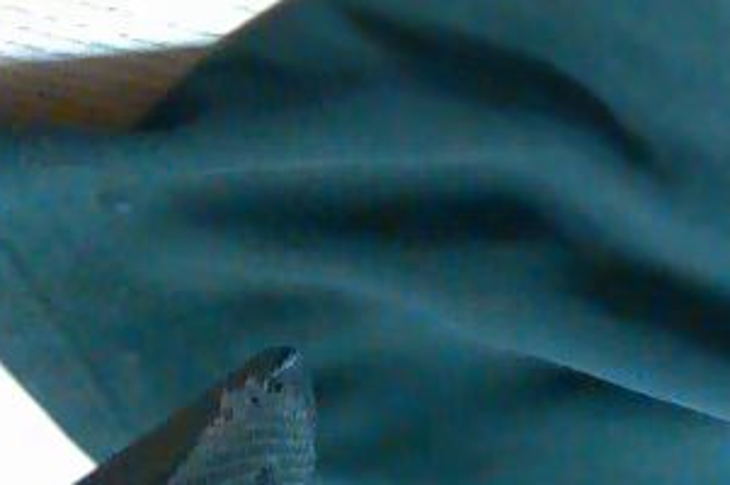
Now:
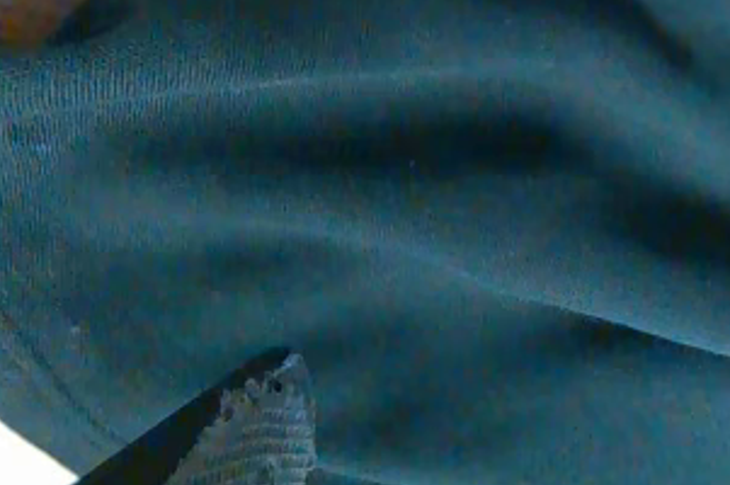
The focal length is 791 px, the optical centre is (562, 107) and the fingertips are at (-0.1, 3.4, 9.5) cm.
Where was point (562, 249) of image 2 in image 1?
[535, 306]
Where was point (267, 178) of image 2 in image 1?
[297, 238]
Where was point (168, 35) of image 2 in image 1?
[230, 122]
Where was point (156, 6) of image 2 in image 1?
[222, 99]
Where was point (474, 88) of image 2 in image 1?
[468, 172]
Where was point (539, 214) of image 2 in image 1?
[517, 276]
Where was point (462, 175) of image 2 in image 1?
[453, 242]
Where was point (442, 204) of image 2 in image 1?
[436, 265]
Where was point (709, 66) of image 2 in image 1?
[663, 161]
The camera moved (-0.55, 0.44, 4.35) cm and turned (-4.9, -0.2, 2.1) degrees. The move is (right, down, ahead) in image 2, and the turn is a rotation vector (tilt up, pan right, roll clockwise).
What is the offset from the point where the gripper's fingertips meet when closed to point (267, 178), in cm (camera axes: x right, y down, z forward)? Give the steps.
In image 1: (297, 238)
Lens distortion: small
With the camera's turn undone = (297, 238) rotated by (4.9, 0.2, -2.1) degrees = (307, 179)
Parallax in x = 307 - 267 = 40 px
Pixels from centre = 307 - 562 = -255 px
Depth = (focal length * move right - pixels from centre * move ahead) / parallax = (791 * (-0.55) - (-255) * 4.35) / 40 = (-435.05 - (-1109.25)) / 40 = 674.2 / 40 = 16.9 cm
Right of the camera = (x - centre x) * depth / focal length = (267 - 562) * 16.9 / 791 = -6.3 cm
Down from the camera = (y - centre y) * depth / focal length = (178 - 107) * 16.9 / 791 = 1.5 cm
Offset = (right, down, depth) - fingertips = (-6.3, 1.5, 16.9) - (-0.1, 3.4, 9.5) = (-6.2, -1.9, 7.4) cm
Between the fingers? no
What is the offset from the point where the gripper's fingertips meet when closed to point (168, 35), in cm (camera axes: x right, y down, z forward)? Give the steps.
In image 1: (230, 122)
Lens distortion: small
With the camera's turn undone = (230, 122) rotated by (4.9, 0.2, -2.1) degrees = (232, 66)
Parallax in x = 232 - 168 = 64 px
Pixels from centre = 232 - 562 = -330 px
Depth = (focal length * move right - pixels from centre * move ahead) / parallax = (791 * (-0.55) - (-330) * 4.35) / 64 = (-435.05 - (-1435.5)) / 64 = 1000.45 / 64 = 15.6 cm
Right of the camera = (x - centre x) * depth / focal length = (168 - 562) * 15.6 / 791 = -7.8 cm
Down from the camera = (y - centre y) * depth / focal length = (35 - 107) * 15.6 / 791 = -1.4 cm
Offset = (right, down, depth) - fingertips = (-7.8, -1.4, 15.6) - (-0.1, 3.4, 9.5) = (-7.7, -4.8, 6.1) cm
Between the fingers? no
